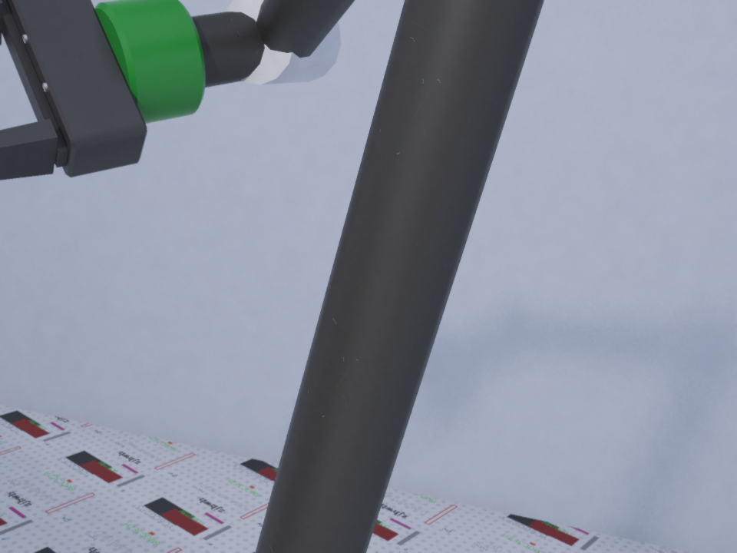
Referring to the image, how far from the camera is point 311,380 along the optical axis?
13.69 inches

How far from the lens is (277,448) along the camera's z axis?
2.58 meters

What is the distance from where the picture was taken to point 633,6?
6.826 feet

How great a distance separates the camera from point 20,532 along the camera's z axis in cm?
215.9

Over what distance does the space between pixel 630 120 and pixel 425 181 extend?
1.95 metres

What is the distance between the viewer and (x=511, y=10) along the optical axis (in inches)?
11.45

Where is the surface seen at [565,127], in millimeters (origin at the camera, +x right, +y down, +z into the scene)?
(458, -348, 2181)

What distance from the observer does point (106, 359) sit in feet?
8.68

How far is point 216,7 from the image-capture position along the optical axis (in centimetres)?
231.1

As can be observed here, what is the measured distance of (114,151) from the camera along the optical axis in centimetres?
53.3

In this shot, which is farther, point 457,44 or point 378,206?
point 378,206

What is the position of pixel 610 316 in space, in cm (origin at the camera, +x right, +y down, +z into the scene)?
(58.6, 9.6, 226.7)

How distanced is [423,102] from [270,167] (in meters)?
2.11

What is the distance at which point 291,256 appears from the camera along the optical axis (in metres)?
2.43

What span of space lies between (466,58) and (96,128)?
0.29 metres

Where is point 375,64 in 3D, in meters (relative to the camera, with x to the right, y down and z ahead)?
(0.018, -0.510, 2.251)

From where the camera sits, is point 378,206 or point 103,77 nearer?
point 378,206

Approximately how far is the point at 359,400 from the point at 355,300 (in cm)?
3.8

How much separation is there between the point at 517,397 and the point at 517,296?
26.5 centimetres

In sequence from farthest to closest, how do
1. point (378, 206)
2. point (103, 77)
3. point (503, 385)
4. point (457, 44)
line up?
point (503, 385) → point (103, 77) → point (378, 206) → point (457, 44)

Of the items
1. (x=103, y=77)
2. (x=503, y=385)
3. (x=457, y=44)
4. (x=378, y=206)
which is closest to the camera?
(x=457, y=44)

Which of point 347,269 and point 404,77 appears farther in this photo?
point 347,269

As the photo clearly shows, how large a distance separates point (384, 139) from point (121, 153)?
27.1cm
